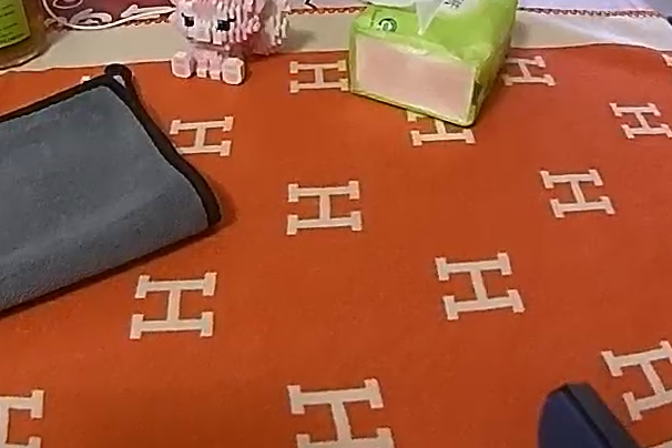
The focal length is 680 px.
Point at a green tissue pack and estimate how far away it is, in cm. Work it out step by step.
Location: (425, 62)
Edges: (360, 14), (502, 60)
Size in the image = √((502 − 360)² + (60 − 14)²) = 149 px
True size ≈ 11.0 cm
Distance = focal length × true size ÷ size in the image = 680 × 11.0 ÷ 149 = 50.2 cm
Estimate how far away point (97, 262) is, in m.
0.386
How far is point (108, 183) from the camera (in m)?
0.434
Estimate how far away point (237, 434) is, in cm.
31.8
